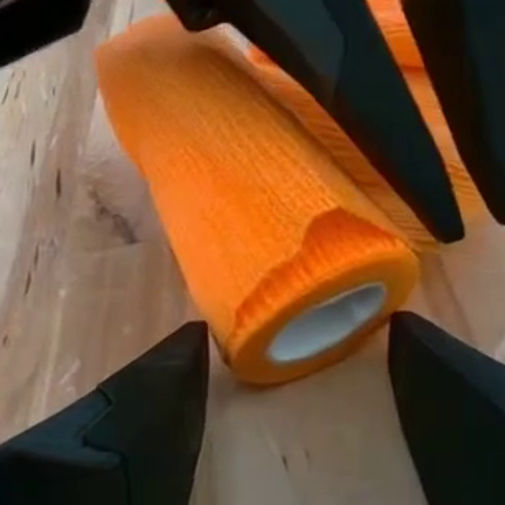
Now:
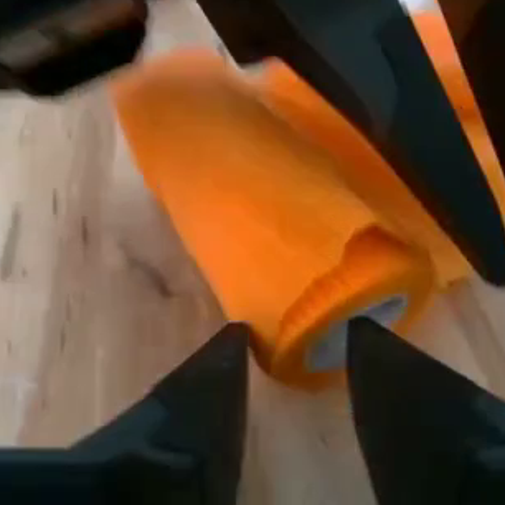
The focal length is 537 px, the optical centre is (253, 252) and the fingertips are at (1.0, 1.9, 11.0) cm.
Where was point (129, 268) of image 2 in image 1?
[98, 216]
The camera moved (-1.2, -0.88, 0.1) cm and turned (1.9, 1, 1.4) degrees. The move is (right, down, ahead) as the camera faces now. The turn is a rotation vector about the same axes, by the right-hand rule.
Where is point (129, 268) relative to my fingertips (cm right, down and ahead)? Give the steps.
In image 1: (98, 216)
Lens distortion: small
Without the rotation = (98, 216) rotated by (-1.9, -1, -1.4) degrees = (87, 238)
Shift in x = 87 − 129 = -42 px
Pixels from centre = 87 − 253 = -166 px
Depth = (focal length × move right − pixels from centre × move ahead) / shift = (537 × (-1.2) − (-166) × 0.1) / (-42) = (-644.4 − (-16.6)) / (-42) = -627.8 / (-42) = 14.9 cm
Right of the camera = (x − centre x) × depth / focal length = (129 − 253) × 14.9 / 537 = -3.4 cm
Down from the camera = (y − centre y) × depth / focal length = (268 − 252) × 14.9 / 537 = 0.4 cm
Offset = (right, down, depth) − fingertips = (-3.4, 0.4, 14.9) − (1.0, 1.9, 11.0) = (-4.4, -1.5, 3.9) cm
Between the fingers? no
